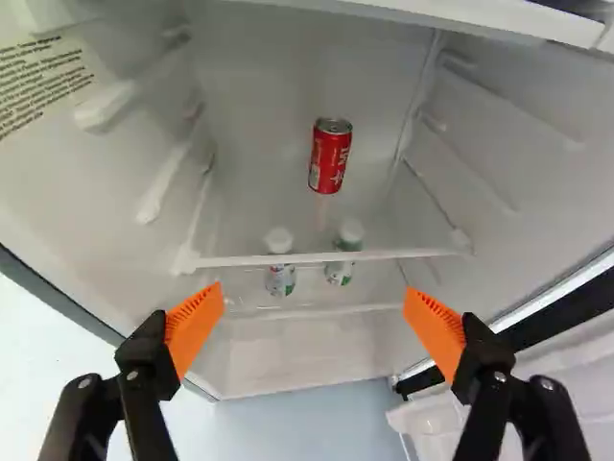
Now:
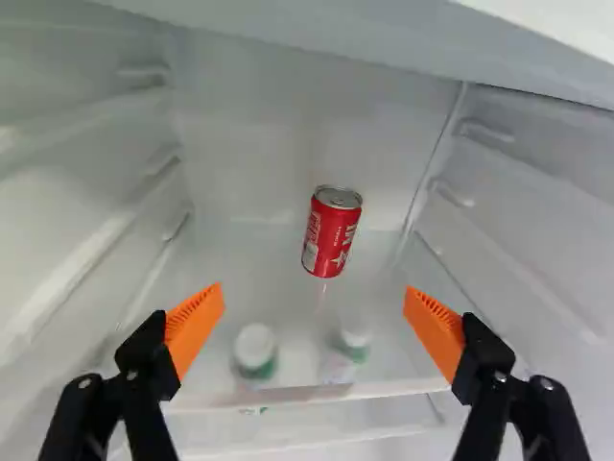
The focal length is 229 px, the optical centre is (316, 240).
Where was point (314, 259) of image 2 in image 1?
[317, 179]
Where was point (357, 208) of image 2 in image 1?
[348, 133]
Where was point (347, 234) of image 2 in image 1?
[342, 156]
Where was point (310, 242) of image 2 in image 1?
[314, 165]
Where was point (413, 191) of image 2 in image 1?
[402, 123]
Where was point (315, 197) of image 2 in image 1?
[316, 127]
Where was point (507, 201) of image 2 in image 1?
[469, 121]
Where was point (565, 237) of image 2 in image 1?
[502, 144]
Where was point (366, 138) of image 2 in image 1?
[358, 74]
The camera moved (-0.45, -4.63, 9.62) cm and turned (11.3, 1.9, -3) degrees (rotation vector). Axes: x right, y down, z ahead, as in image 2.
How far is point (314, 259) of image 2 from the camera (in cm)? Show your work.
Match in image 1: (317, 179)
Lens distortion: small
Corrected for the turn = (317, 179) rotated by (-11.3, -1.9, 3) degrees = (311, 225)
Disparity in y = 225 − 259 = -34 px
Pixels from centre = 225 − 240 = -15 px
Depth = (focal length × move down − pixels from centre × move ahead) ÷ disparity = (229 × (-4.63) − (-15) × 9.62) ÷ (-34) = (-1060.27 − (-144.3)) ÷ (-34) = -915.97 ÷ (-34) = 26.9 cm
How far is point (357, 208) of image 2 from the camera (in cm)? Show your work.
Match in image 1: (348, 133)
Lens distortion: small
Corrected for the turn = (348, 133) rotated by (-11.3, -1.9, 3) degrees = (342, 186)
Disparity in y = 186 − 208 = -22 px
Pixels from centre = 186 − 240 = -54 px
Depth = (focal length × move down − pixels from centre × move ahead) ÷ disparity = (229 × (-4.63) − (-54) × 9.62) ÷ (-22) = (-1060.27 − (-519.48)) ÷ (-22) = -540.79 ÷ (-22) = 24.6 cm
